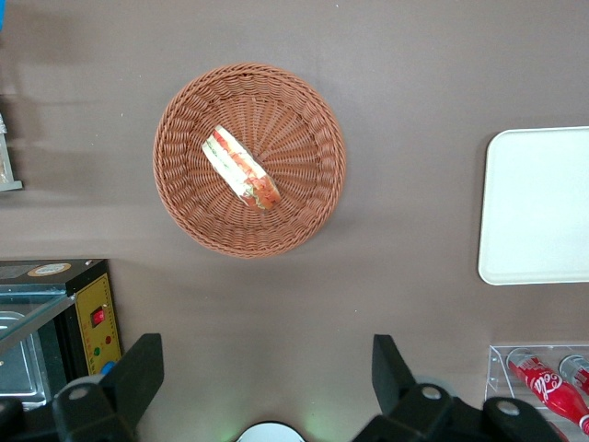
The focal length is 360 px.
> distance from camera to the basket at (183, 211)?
572 mm
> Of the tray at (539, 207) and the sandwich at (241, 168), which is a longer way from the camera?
the tray
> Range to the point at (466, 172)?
590 mm
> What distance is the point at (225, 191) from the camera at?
586 mm
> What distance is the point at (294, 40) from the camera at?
550 mm
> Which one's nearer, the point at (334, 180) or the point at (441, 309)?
the point at (334, 180)
